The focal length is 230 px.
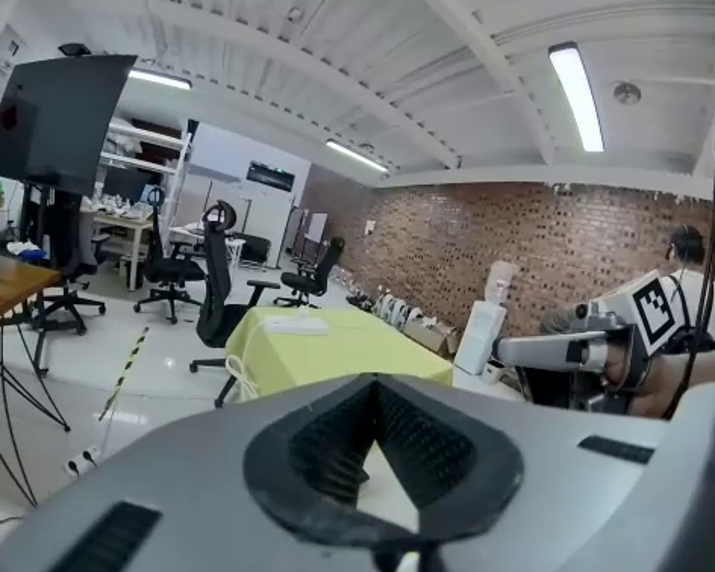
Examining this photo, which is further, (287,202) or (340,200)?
(340,200)

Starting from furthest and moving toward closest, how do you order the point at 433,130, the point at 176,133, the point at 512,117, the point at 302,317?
the point at 176,133
the point at 433,130
the point at 512,117
the point at 302,317

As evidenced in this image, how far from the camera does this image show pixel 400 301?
3507 mm

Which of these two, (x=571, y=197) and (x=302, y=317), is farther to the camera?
(x=571, y=197)

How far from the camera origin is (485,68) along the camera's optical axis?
1272 mm

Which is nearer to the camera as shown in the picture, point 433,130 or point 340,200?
point 433,130

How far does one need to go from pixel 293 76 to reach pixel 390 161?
2.520 m

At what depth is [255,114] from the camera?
9.623 ft

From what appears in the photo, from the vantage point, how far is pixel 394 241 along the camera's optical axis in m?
4.065

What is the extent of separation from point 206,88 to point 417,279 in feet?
14.425

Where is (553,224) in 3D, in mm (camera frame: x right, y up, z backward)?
(2149, 626, -1957)

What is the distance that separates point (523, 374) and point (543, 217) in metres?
2.793

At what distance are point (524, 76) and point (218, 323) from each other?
9.309 feet

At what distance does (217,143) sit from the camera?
544.8cm

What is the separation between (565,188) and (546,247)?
2.366ft

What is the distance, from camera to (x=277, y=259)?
4.918m

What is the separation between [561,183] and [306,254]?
6.216m

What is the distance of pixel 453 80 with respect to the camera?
1.565 m

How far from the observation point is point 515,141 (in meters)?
2.116

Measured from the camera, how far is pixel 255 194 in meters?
4.327

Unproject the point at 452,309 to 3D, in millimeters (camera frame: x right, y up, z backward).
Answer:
(1284, -337, -2977)

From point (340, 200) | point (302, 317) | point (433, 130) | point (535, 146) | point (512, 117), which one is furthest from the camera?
point (340, 200)

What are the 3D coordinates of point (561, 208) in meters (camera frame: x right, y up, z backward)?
(2.225, 0.802, -1.874)
